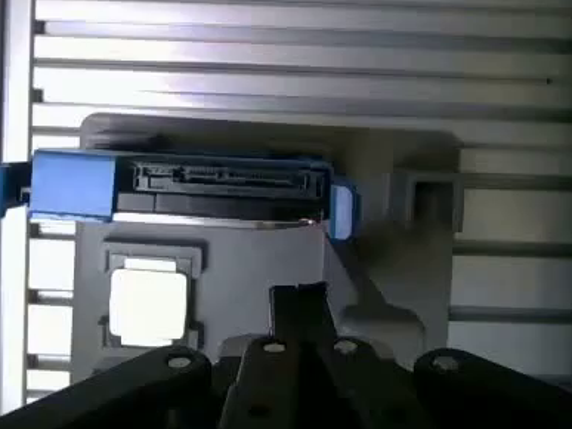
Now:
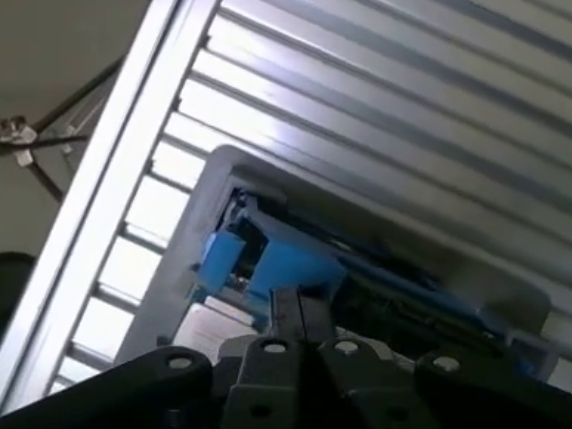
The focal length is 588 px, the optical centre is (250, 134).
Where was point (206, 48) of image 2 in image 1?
[42, 32]
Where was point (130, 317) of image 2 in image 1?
[70, 310]
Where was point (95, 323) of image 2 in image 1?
[41, 327]
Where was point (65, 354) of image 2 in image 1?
[28, 367]
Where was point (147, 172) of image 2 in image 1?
hidden
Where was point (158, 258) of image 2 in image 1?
[72, 243]
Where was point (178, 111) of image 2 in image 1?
[40, 102]
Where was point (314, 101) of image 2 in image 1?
[162, 41]
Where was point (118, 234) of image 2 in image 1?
[30, 237]
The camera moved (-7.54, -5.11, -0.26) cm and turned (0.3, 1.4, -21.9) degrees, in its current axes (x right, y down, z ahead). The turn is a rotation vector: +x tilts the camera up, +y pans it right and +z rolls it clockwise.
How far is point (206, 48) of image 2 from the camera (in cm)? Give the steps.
Same point in image 1: (42, 32)
Lens distortion: small
Corrected for the turn = (42, 32) rotated by (-0.3, -1.4, 21.9) degrees = (79, -39)
Disparity in x = 79 - 206 = -127 px
Pixels from centre = 79 - 250 = -171 px
Depth = (focal length * move right - pixels from centre * move ahead) / disparity = (588 * (-7.54) - (-171) * (-0.26)) / (-127) = (-4433.52 - 44.46) / (-127) = -4477.98 / (-127) = 35.3 cm
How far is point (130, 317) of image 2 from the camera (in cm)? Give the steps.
Same point in image 1: (70, 310)
Lens distortion: small
Corrected for the turn = (70, 310) rotated by (-0.3, -1.4, 21.9) degrees = (0, 231)
Disparity in x = 0 - 130 = -130 px
Pixels from centre = 0 - 250 = -250 px
Depth = (focal length * move right - pixels from centre * move ahead) / disparity = (588 * (-7.54) - (-250) * (-0.26)) / (-130) = (-4433.52 - 65) / (-130) = -4498.52 / (-130) = 34.6 cm
